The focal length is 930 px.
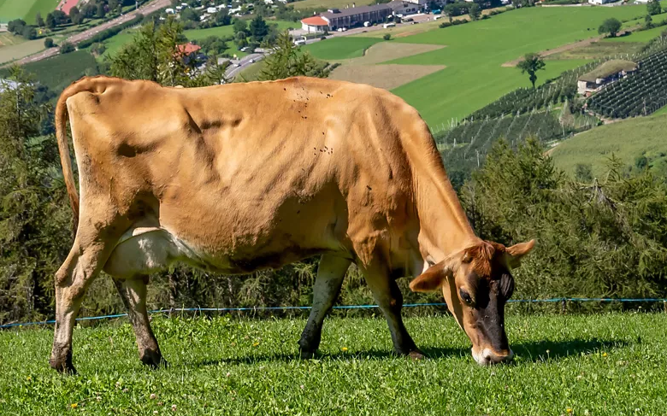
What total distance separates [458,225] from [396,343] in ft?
5.12

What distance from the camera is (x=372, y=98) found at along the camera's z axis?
10663mm

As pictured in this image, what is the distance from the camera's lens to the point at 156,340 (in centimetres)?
1178

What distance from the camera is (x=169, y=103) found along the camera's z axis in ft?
34.8

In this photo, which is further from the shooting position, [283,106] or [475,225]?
[475,225]

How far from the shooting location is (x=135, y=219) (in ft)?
34.4

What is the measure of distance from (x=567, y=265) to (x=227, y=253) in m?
36.7

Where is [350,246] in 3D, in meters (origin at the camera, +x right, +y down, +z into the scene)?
(0.19, 0.43, 10.46)

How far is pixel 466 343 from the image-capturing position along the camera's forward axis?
38.5ft

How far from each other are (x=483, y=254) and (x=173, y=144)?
3640 millimetres

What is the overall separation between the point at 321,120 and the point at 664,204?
41374 mm

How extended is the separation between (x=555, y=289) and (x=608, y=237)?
23.6ft

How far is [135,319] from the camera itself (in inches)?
429

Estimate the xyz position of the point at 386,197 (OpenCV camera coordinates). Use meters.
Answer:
(0.58, -0.11, 10.25)

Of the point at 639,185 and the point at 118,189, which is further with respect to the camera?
the point at 639,185

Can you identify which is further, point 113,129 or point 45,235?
point 45,235

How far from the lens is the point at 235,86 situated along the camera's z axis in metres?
10.9

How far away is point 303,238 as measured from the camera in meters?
10.5

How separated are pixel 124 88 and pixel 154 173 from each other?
114 cm

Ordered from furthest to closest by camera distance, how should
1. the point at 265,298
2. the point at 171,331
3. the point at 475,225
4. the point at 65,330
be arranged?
the point at 475,225
the point at 265,298
the point at 171,331
the point at 65,330

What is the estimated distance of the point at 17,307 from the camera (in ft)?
128

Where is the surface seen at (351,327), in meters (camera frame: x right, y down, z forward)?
(0.27, 1.74, 13.47)

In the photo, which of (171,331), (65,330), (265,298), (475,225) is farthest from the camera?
(475,225)
